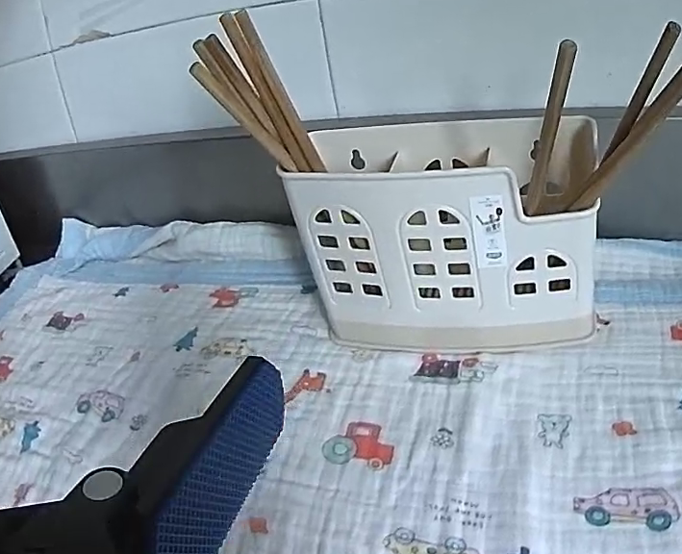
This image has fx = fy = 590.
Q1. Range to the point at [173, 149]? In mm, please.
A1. It's 552 millimeters away.

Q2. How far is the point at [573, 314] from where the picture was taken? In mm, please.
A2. Estimated at 368 millimeters.

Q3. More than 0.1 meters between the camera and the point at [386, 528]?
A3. Yes.

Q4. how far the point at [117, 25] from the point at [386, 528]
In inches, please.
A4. Straight line: 19.5 inches.

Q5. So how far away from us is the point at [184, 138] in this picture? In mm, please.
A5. That's 549 millimeters.

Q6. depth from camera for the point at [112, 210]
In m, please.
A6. About 0.630 meters.

